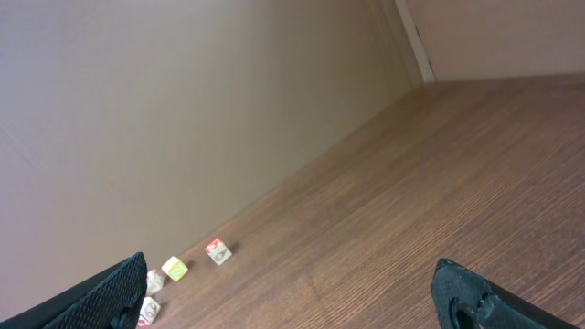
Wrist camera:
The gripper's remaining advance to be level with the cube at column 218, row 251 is 31.9cm.
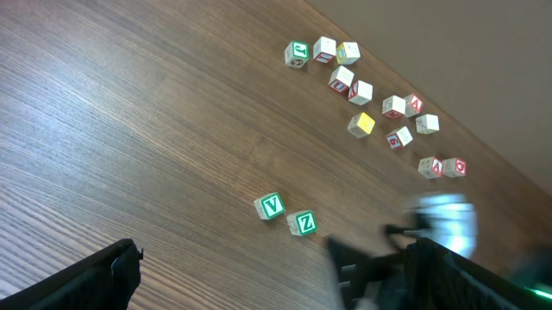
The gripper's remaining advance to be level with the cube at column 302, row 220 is 25.2cm.
